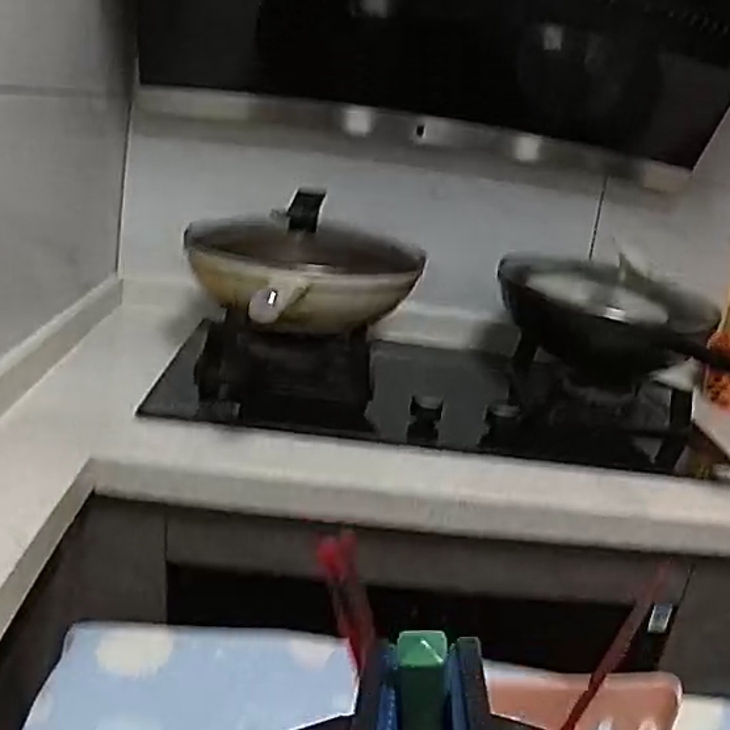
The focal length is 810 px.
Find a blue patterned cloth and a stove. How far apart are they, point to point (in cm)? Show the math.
Blue patterned cloth: at (146, 726), depth ≈ 51.5 cm
Stove: at (234, 372), depth ≈ 99.7 cm
Offset in the image plane ≈ 29.3 cm
Depth offset = 99.7 − 51.5 = 48.2 cm
Distance = √(offset in the image plane² + depth offset²) = √(29.3² + 48.2²) = 56.4 cm
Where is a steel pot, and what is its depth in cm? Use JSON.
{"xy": [300, 271], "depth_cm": 91.3}
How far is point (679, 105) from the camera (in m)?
1.101
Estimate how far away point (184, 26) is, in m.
1.005
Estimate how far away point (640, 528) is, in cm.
85.2
